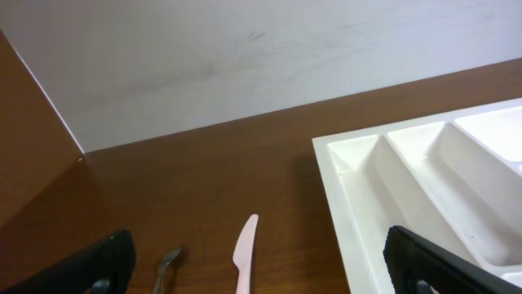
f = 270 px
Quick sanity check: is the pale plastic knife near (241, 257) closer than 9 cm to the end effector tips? no
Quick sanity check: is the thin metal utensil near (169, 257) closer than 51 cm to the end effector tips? yes
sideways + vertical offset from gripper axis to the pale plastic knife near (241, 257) left 2.2 cm; down 16.4 cm
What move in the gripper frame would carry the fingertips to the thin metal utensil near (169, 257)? left 10.8 cm; down 17.9 cm; forward 14.9 cm
